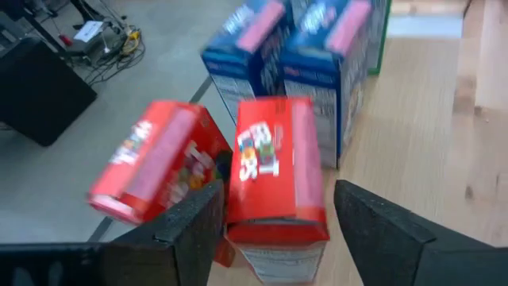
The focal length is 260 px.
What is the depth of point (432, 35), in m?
0.302
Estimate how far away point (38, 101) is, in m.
1.875
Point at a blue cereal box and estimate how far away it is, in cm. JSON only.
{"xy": [240, 54], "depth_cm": 16.8}
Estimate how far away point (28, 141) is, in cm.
214.2
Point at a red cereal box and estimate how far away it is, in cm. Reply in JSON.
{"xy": [278, 230], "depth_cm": 9.6}
